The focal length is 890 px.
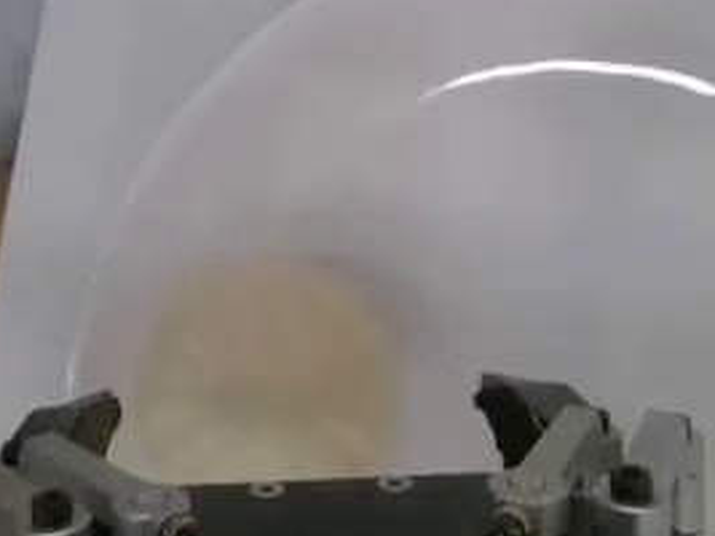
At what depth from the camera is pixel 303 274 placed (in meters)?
0.280

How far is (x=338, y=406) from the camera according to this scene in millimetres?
284

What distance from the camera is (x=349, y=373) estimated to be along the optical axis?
0.284 metres

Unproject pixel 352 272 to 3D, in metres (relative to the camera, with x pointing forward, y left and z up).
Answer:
(0.283, 0.003, -0.001)

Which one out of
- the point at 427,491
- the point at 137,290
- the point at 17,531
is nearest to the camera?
the point at 17,531

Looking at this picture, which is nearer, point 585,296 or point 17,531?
point 17,531

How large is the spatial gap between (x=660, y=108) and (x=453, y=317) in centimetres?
9.1

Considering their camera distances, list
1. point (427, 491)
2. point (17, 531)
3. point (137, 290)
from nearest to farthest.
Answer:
1. point (17, 531)
2. point (427, 491)
3. point (137, 290)

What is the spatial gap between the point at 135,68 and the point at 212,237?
2.61 inches

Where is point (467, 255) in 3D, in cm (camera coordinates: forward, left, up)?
(28.7, -3.4, 0.4)

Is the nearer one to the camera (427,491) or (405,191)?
(427,491)

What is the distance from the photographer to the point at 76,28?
286 mm

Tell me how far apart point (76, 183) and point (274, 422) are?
0.102m

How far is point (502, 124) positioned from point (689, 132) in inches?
2.24

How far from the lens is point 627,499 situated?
6.33 inches

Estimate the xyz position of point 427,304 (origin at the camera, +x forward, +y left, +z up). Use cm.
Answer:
(28.7, -2.1, -1.1)

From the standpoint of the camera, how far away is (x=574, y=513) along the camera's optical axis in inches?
6.42

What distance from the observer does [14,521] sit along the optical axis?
143mm

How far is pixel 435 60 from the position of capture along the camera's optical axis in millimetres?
275

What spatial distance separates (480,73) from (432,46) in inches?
0.70

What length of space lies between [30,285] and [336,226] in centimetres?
10.4

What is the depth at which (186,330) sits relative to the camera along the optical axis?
0.274 metres

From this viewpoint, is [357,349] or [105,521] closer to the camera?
[105,521]
